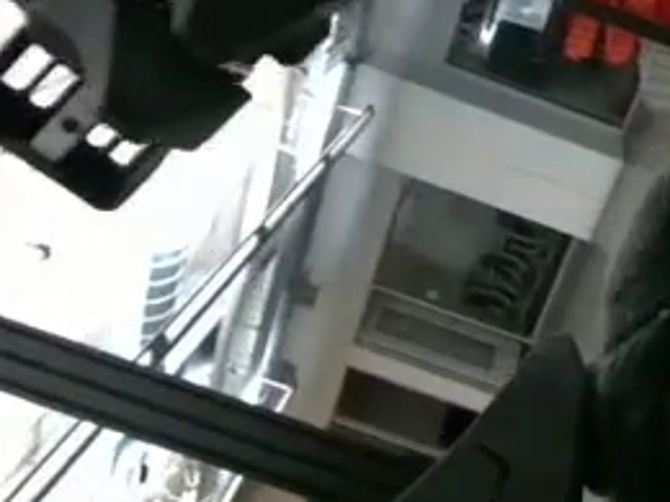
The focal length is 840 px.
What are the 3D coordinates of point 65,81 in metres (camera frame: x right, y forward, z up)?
(-0.081, 0.280, 0.053)

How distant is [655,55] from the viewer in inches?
94.19

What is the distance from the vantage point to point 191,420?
534mm

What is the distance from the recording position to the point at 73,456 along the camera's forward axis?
11.897 feet

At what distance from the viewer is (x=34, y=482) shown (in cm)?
342.1

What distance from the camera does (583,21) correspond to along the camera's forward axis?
243.5cm

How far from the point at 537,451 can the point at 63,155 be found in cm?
23.9

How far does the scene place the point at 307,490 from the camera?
1.721 ft

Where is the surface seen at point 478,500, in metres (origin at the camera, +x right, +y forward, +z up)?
(0.011, 0.062, -0.019)

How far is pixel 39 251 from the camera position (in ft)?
13.491

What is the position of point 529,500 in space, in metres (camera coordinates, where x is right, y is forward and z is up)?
(0.015, 0.061, -0.019)

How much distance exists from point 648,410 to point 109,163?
234mm

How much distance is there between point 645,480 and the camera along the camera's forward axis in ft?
0.286

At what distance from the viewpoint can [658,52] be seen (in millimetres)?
2382
